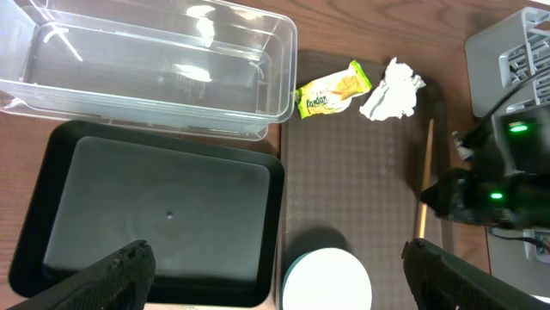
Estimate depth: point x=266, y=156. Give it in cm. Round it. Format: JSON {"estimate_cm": 38}
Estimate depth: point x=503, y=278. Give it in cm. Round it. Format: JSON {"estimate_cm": 46}
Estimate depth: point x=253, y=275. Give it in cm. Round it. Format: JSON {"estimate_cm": 37}
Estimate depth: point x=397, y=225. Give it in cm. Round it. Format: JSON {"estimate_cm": 44}
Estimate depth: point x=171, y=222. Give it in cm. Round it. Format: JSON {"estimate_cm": 35}
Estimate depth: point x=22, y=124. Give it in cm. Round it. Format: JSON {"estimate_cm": 33}
